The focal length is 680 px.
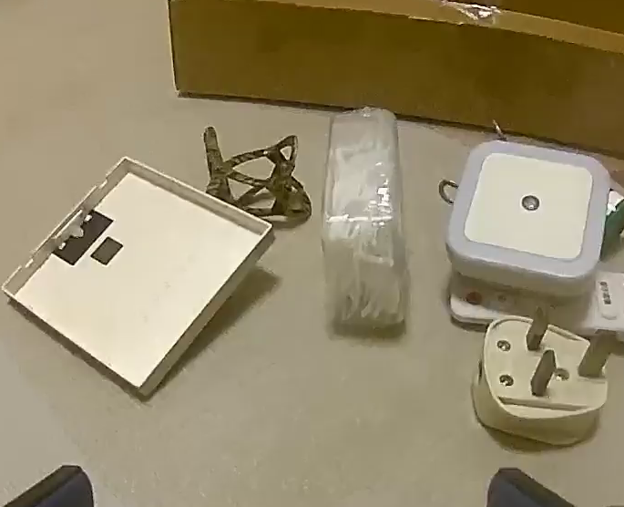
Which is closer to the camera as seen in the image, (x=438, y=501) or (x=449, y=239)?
(x=438, y=501)

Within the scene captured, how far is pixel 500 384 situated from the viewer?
9.24 inches

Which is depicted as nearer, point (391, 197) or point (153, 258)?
point (391, 197)

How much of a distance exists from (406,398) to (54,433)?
0.440ft

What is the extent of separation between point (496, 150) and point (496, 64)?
97mm

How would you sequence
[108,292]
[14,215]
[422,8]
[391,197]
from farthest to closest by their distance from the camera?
[422,8] > [14,215] > [108,292] > [391,197]

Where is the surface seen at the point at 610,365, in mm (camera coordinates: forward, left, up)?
(265, -127, -45)

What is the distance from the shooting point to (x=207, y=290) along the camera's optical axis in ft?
0.881

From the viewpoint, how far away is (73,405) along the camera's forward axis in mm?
244

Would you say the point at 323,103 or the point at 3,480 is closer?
the point at 3,480

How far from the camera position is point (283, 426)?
9.50 inches

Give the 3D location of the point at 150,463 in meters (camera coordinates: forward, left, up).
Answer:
(0.227, 0.057, -0.074)

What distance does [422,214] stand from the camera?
1.097 ft

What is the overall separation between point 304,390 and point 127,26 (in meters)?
0.368

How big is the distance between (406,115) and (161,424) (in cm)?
24.6

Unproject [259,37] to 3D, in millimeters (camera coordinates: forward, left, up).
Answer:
(378, 30, 125)

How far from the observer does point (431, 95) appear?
0.384m

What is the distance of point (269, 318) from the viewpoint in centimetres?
28.0

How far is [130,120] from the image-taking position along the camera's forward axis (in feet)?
1.294

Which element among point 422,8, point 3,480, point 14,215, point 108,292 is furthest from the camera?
point 422,8

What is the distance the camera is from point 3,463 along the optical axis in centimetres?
22.3

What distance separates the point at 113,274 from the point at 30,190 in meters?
0.102

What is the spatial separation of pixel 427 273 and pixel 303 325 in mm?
64
